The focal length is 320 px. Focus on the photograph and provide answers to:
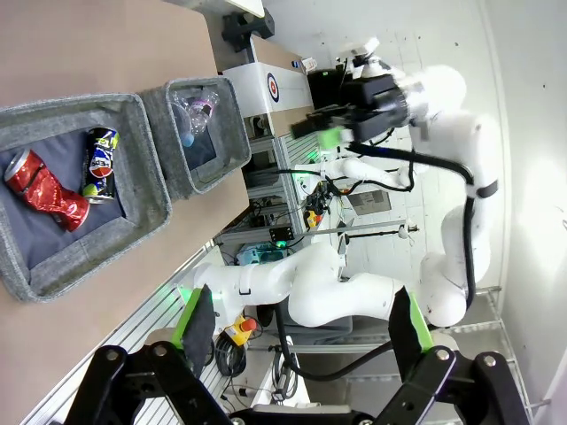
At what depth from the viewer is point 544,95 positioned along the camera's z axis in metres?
2.070

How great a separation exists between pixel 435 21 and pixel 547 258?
2.728m

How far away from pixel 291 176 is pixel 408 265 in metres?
2.549

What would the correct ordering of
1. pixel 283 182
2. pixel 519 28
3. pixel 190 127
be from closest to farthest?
pixel 190 127 → pixel 283 182 → pixel 519 28

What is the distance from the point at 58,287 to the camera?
0.339m

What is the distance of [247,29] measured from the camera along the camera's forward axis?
2721 millimetres

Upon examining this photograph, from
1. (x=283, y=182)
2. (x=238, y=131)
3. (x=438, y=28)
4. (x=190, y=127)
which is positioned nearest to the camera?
(x=190, y=127)

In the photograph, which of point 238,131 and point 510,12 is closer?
point 238,131

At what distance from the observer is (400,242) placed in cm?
372.7

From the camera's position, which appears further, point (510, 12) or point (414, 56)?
point (414, 56)

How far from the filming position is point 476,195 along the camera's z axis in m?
0.511

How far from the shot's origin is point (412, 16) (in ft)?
9.467

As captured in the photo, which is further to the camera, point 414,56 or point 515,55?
point 414,56

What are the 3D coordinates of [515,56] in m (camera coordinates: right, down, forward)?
(2.316, -1.631, 2.386)

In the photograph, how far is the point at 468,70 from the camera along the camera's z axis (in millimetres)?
2906

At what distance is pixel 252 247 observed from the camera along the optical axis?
275.4cm

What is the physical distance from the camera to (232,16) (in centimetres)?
276.3

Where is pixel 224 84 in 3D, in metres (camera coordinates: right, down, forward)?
(-0.154, -0.326, 0.742)

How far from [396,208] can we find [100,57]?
3.490 m

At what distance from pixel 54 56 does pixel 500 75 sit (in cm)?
390.4

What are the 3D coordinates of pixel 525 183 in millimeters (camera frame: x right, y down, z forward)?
(2492, -345, 2708)

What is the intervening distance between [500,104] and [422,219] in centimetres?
164.8

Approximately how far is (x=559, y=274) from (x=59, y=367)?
326.6cm
